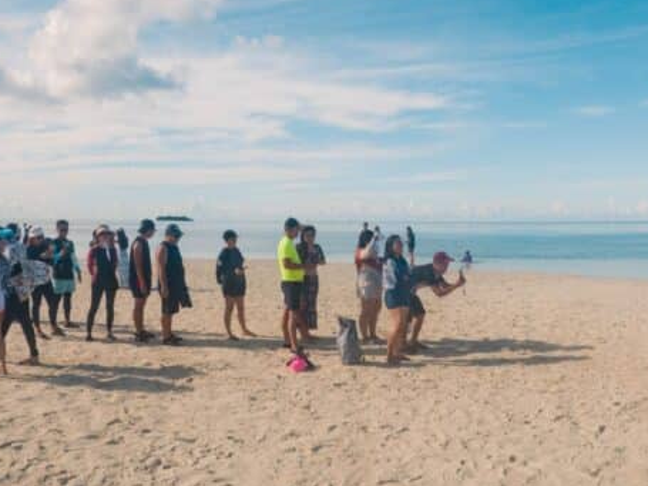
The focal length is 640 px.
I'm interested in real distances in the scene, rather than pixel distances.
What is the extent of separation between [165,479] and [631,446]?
4.36 metres

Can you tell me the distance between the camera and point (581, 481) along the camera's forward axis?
216 inches

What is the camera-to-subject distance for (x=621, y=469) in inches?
224

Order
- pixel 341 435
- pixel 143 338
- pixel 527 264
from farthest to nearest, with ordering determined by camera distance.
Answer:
pixel 527 264
pixel 143 338
pixel 341 435

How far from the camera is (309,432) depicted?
6.83m

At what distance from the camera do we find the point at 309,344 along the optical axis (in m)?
11.4

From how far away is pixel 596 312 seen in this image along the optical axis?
588 inches

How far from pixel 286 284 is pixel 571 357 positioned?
4.73 meters

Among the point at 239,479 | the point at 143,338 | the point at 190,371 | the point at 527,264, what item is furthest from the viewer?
the point at 527,264

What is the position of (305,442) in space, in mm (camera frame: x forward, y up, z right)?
(6533, -2004, -176)

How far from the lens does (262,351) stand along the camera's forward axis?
427 inches

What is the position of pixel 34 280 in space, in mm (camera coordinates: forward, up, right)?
(9880, -558, -4373)

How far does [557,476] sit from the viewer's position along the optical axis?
5.60 metres

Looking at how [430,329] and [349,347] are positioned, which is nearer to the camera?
[349,347]

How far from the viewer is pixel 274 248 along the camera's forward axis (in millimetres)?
55145

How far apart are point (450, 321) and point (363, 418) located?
7.06 metres

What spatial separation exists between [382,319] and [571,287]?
32.6 feet

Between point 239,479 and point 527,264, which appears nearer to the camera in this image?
point 239,479

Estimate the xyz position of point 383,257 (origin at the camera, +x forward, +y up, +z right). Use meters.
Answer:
(10.20, -0.23, 0.97)

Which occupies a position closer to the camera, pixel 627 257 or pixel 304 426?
pixel 304 426

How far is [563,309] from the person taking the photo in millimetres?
15489

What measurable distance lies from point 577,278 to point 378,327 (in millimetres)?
14585

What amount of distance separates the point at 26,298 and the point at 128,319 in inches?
209
